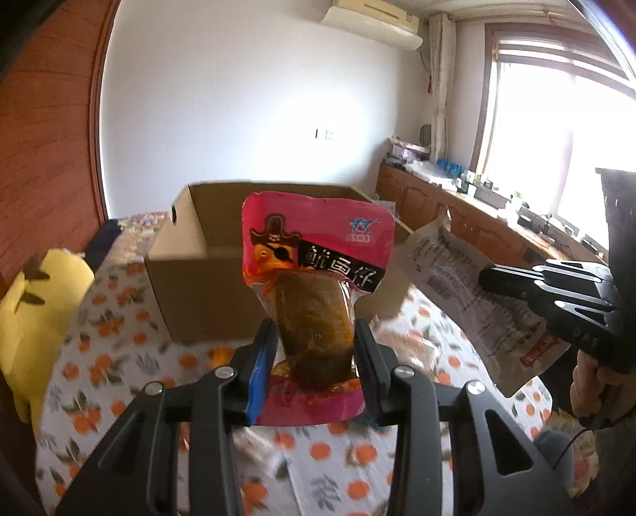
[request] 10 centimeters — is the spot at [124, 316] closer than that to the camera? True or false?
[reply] false
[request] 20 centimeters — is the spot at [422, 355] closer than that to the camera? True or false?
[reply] false
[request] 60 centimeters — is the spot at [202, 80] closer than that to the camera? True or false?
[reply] false
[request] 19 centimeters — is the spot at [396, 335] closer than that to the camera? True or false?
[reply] false
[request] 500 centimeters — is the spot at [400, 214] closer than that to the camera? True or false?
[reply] true
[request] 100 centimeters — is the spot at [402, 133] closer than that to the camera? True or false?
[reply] false
